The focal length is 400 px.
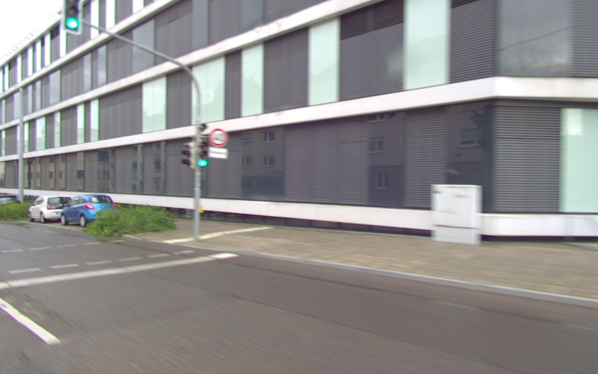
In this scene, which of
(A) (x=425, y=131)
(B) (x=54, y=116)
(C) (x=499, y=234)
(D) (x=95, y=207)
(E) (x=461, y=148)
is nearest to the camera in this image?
(C) (x=499, y=234)

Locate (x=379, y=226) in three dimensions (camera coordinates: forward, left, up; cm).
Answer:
(1267, -259, -124)

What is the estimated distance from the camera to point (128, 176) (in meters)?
25.6

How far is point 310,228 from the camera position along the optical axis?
1518 cm

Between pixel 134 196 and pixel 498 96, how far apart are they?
71.7 feet

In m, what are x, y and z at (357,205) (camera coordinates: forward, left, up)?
(13.53, -2.03, -0.61)

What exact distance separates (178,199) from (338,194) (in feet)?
36.0

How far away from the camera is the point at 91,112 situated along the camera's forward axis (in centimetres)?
2981

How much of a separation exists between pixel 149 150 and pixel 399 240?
17395mm

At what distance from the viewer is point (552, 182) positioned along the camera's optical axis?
10660 millimetres

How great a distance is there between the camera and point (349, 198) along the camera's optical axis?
45.6 ft

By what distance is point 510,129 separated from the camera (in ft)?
34.7

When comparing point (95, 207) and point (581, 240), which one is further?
point (95, 207)

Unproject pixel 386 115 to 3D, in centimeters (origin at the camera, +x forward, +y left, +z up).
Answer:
(1282, -287, 226)

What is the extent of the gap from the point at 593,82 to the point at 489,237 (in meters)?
4.78

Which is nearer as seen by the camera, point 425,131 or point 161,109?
point 425,131

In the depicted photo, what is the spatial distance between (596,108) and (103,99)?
28.4m

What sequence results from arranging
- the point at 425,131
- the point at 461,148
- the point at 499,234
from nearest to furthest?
the point at 499,234 → the point at 461,148 → the point at 425,131

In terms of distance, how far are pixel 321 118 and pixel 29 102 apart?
3942 cm

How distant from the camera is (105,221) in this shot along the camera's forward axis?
15.5 meters

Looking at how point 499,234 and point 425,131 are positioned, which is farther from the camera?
point 425,131

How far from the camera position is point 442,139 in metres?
11.6

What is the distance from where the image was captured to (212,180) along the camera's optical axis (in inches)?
764
